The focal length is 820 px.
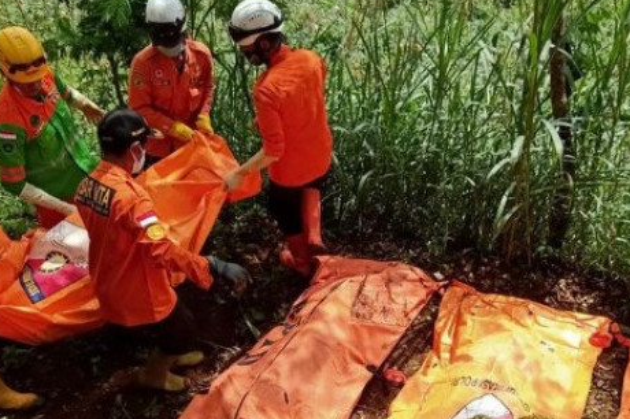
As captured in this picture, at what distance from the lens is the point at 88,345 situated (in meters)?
3.58

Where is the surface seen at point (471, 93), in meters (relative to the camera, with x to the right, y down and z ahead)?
(0.71, -0.52, 3.66)

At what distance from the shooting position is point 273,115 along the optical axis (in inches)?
133

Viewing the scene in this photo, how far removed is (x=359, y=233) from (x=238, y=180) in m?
0.81

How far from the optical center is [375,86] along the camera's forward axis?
13.1 ft

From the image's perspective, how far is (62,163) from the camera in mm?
3663

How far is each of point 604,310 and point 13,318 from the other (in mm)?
2508

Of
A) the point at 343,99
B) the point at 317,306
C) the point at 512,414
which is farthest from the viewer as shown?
the point at 343,99

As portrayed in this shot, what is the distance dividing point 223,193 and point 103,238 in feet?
2.50

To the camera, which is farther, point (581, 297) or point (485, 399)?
point (581, 297)

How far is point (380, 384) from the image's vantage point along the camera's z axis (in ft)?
10.7

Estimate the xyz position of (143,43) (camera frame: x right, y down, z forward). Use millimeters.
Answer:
(-810, -786, 3953)

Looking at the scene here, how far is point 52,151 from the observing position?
3592 millimetres

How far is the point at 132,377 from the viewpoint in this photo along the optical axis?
11.0 feet

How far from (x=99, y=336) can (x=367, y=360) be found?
1.21 m

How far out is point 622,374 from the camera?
3.23 metres

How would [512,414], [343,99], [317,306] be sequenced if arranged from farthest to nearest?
[343,99], [317,306], [512,414]

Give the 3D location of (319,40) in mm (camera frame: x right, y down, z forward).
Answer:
(28, -890, 4346)

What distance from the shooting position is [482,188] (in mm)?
3733

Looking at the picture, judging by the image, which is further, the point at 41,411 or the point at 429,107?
the point at 429,107

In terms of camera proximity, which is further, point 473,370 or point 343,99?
point 343,99

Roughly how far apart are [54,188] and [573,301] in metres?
2.39

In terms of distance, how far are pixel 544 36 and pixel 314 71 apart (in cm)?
94
